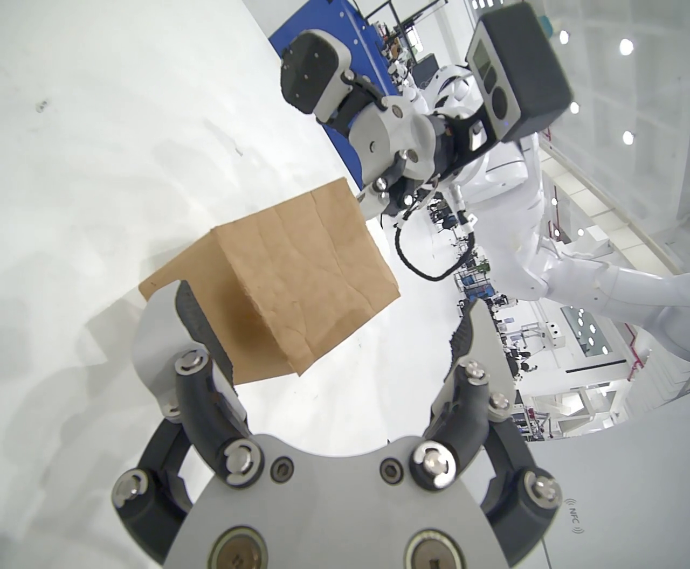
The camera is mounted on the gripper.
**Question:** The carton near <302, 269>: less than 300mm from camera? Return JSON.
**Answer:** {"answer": true}

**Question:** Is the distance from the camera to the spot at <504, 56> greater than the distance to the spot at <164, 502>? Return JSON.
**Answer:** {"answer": true}

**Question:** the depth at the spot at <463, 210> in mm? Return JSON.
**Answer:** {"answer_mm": 259}

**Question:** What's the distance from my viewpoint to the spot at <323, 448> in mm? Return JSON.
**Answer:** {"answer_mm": 239}

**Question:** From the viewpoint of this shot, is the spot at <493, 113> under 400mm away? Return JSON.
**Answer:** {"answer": true}

